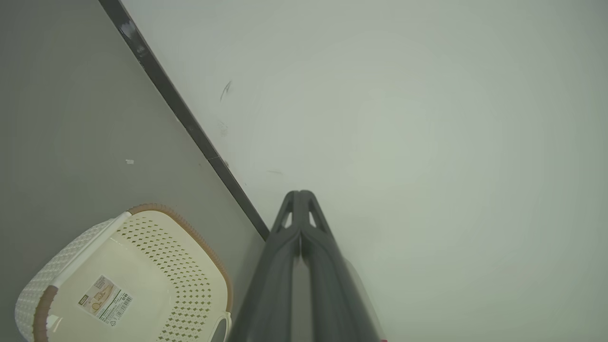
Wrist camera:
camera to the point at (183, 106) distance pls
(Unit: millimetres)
600 millimetres
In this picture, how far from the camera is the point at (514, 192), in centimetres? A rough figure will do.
58 centimetres
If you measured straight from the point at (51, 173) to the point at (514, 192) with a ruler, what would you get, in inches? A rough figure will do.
38 inches
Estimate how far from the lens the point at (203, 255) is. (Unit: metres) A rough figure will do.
0.44 metres
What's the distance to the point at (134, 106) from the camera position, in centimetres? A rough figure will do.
50 centimetres
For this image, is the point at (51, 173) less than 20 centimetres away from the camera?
no
